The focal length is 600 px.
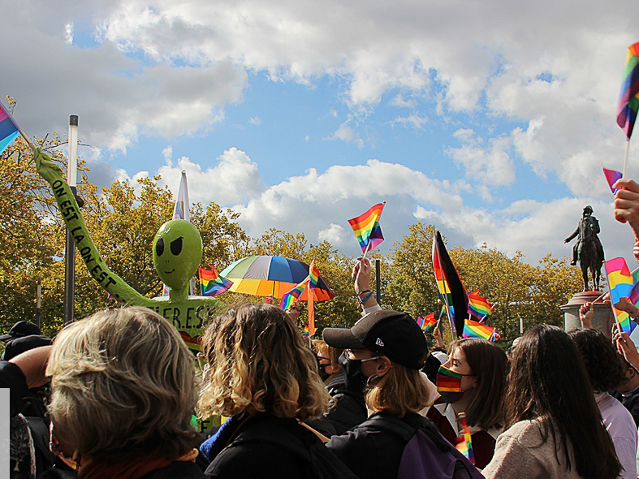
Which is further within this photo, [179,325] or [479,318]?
[479,318]

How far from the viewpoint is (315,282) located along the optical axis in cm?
944

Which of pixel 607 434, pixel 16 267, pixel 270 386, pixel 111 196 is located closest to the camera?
pixel 270 386

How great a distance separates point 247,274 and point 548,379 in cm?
731

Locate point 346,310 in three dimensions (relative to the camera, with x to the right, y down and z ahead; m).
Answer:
(1.74, 4.64, 39.27)

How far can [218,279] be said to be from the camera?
936 cm

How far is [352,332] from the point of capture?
9.05 ft

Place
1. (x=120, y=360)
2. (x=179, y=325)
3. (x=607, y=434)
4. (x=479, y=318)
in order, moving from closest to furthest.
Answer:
(x=120, y=360)
(x=607, y=434)
(x=179, y=325)
(x=479, y=318)

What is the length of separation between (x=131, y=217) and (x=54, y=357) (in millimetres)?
25600

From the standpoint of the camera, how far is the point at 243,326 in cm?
230

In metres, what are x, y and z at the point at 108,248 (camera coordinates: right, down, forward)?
(-9.02, 0.40, 25.27)

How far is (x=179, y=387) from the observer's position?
1544 mm

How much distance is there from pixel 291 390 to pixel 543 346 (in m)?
1.21

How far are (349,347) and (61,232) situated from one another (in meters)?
21.2

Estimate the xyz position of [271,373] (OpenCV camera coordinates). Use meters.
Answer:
(-0.18, 0.49, 2.21)

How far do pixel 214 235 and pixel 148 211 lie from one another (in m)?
3.50

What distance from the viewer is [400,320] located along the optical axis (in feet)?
8.95

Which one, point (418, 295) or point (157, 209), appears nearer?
point (157, 209)

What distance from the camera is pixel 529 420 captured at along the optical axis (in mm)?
2552

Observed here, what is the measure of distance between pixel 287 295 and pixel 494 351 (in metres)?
6.73

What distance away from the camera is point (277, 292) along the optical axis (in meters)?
9.80

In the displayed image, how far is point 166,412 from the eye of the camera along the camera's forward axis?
1.49 m

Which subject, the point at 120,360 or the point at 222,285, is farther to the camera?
the point at 222,285
